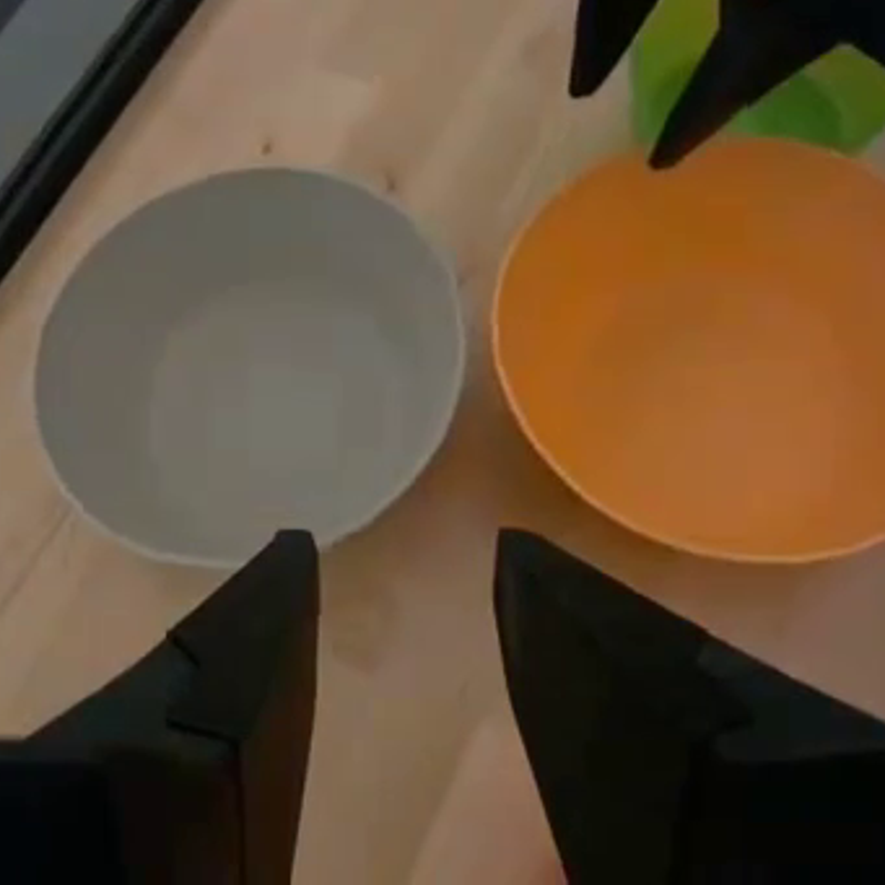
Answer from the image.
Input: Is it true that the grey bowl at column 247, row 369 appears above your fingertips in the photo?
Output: yes
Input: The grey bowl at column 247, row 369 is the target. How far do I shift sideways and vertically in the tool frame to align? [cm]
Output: left: 5.2 cm, down: 5.0 cm
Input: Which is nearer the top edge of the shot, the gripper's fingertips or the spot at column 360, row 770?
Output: the gripper's fingertips
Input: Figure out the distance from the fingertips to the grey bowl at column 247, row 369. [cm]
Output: 28.0 cm
